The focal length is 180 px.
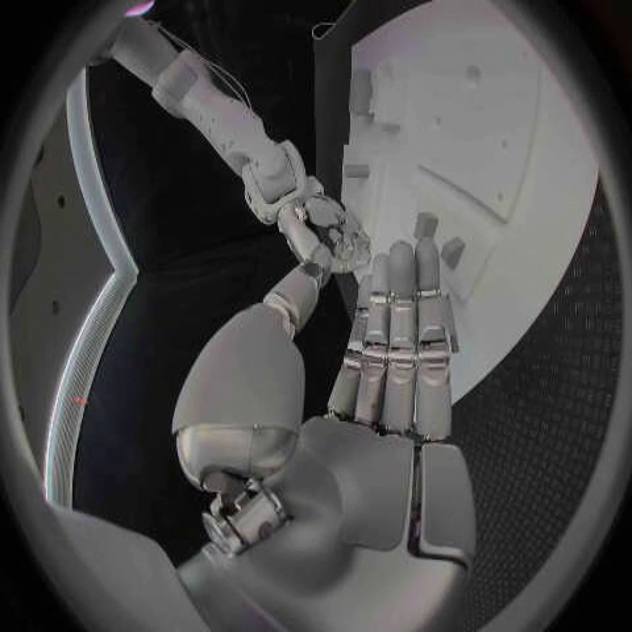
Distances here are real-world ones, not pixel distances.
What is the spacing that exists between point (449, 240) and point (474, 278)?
37 mm

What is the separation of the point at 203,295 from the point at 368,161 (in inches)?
51.92

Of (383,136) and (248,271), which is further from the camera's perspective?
(248,271)

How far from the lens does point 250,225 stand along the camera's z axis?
1424 millimetres

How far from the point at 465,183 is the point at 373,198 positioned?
0.18 meters

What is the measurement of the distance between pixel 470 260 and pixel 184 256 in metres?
1.91

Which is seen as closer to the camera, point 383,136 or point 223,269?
point 383,136

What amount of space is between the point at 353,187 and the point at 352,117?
4.65 inches

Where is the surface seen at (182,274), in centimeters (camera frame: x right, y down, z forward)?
(-117.8, -28.8, 130.2)

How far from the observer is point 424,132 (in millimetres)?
129

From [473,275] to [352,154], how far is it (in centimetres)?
30.0

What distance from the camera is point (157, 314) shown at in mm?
1078

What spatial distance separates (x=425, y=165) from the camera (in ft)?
0.47

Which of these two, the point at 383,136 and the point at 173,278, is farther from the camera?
the point at 173,278

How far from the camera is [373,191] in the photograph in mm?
262

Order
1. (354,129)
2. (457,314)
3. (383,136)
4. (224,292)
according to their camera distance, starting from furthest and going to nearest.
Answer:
1. (224,292)
2. (354,129)
3. (383,136)
4. (457,314)

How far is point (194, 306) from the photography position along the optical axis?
1.14 m

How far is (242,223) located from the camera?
138.3 cm

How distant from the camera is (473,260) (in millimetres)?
114

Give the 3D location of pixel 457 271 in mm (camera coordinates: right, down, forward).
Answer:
(126, -32, 132)

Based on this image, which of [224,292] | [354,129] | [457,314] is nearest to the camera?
[457,314]

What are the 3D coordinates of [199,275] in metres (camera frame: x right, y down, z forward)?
(-0.971, -0.263, 1.289)

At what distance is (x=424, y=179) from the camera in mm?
152
